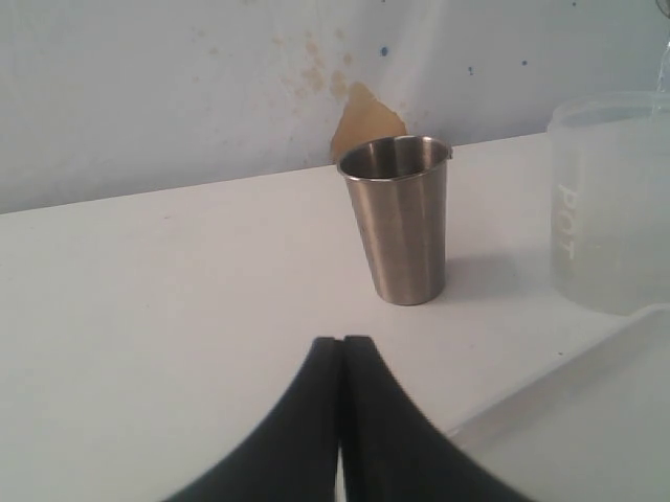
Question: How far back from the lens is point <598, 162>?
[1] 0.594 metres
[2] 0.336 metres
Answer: 2

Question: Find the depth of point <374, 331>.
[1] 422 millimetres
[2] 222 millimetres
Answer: 1

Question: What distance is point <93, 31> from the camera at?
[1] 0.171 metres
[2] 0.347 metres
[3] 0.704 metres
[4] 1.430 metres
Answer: 3

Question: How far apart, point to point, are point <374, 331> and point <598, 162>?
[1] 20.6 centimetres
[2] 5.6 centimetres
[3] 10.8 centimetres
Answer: 1

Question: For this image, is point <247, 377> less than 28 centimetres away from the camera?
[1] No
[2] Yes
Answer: 1

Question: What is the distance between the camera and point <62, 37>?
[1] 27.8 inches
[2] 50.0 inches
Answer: 1

